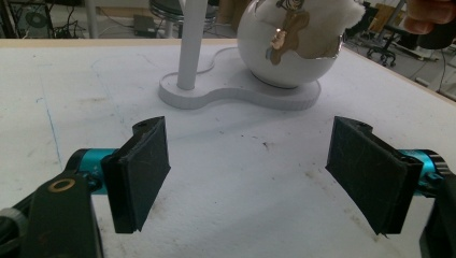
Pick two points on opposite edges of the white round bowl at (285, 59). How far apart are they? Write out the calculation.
Physical span ~ 13.2 cm
Edges: (238, 44), (341, 44)
Span in pixels = 341 - 238 = 103 px
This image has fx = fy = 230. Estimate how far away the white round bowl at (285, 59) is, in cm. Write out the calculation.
Distance from the camera = focal length * physical span / span in pixels = 230 * 13.2 / 103 = 29.5 cm
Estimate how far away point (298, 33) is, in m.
0.269
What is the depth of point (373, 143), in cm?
8.3
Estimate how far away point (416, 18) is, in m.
0.201
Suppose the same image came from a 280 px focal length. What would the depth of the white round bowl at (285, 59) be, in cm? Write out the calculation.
Distance from the camera = focal length * physical span / span in pixels = 280 * 13.2 / 103 = 35.9 cm
